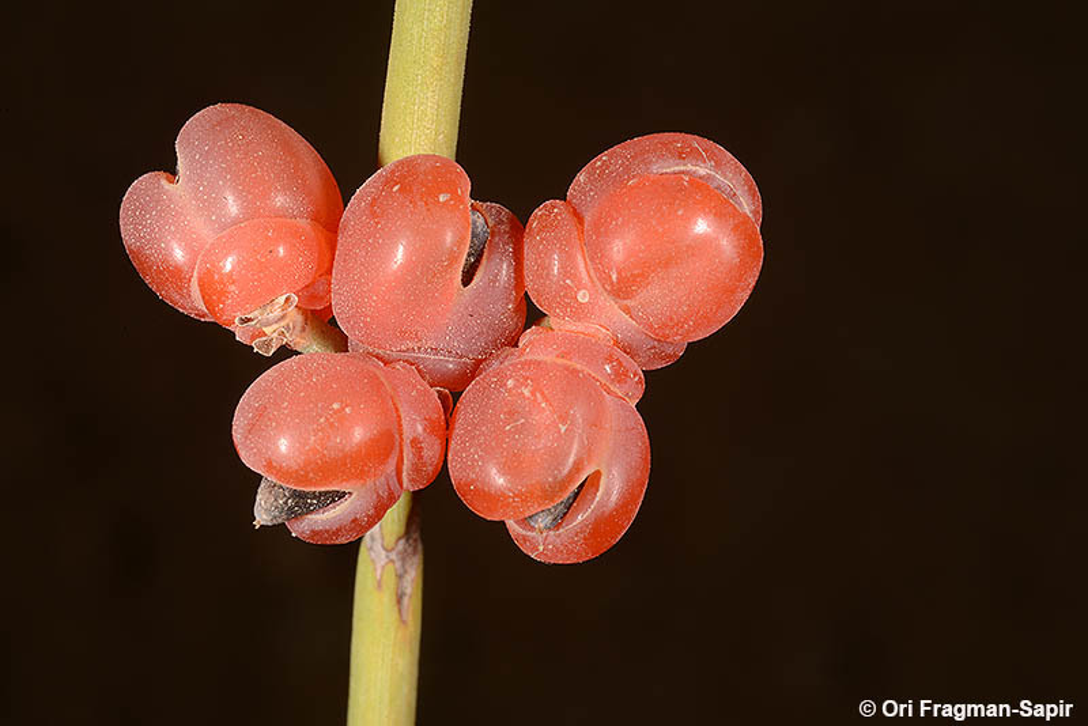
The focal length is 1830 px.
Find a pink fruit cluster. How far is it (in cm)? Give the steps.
Pixel: (448, 322)
Edge pixels: (148, 284), (725, 322)
Apparent size = √((725 − 148)² + (322 − 284)²) = 578 px
Physical size ≈ 1.9 cm
Depth = focal length × physical size / apparent size = 1830 × 1.9 / 578 = 6.0 cm
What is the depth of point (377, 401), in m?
0.059
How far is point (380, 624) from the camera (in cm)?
6.8
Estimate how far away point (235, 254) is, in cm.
6.0
